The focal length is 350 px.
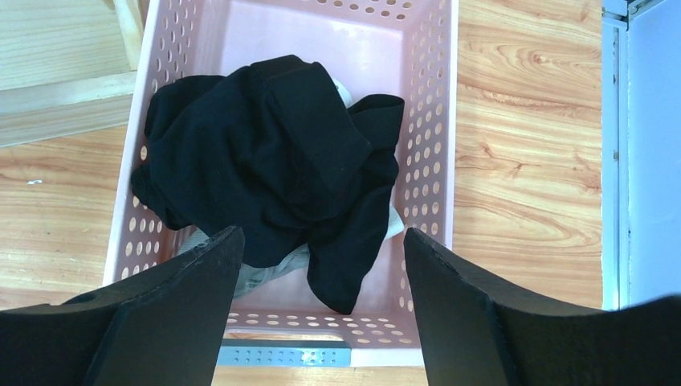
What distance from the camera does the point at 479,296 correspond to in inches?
2.98

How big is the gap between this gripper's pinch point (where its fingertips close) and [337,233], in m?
0.10

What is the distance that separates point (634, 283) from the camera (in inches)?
16.13

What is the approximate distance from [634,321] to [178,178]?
20.1 centimetres

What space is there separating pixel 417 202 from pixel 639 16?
0.43 meters

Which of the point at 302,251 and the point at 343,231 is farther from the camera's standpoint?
the point at 302,251

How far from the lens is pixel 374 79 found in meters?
0.33

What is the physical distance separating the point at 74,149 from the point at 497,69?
396 millimetres

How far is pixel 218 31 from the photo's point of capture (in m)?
0.30

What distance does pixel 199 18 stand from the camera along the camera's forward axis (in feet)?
0.94

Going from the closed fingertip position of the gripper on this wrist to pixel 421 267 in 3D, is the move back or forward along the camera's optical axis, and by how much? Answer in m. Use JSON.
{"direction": "back", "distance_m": 0.027}

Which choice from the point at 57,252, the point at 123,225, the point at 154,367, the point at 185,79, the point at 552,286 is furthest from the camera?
the point at 552,286

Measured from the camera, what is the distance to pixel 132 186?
0.20m

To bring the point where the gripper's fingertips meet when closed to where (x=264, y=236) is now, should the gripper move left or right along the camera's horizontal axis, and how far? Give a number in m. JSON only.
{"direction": "left", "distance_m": 0.041}

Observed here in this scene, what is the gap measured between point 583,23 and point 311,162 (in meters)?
0.39

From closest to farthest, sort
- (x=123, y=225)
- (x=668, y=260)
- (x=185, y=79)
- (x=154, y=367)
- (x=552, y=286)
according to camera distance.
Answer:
(x=154, y=367) < (x=123, y=225) < (x=185, y=79) < (x=552, y=286) < (x=668, y=260)

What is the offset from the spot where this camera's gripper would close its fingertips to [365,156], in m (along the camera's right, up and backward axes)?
(0.023, 0.040, -0.058)

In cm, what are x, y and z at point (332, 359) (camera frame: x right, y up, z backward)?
(-0.3, -10.2, -20.8)

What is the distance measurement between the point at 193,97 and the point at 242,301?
0.16m

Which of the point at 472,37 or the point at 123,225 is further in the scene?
the point at 472,37

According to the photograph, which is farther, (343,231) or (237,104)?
(343,231)

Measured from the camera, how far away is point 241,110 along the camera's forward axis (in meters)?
0.21

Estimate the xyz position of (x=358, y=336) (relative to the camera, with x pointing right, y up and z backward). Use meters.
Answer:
(0.014, -0.099, -0.234)

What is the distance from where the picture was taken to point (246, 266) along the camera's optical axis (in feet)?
0.85

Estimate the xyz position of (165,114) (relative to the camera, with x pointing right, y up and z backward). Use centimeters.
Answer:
(-10.4, 4.6, -20.7)

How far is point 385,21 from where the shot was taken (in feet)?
1.06

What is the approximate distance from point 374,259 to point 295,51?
0.647ft
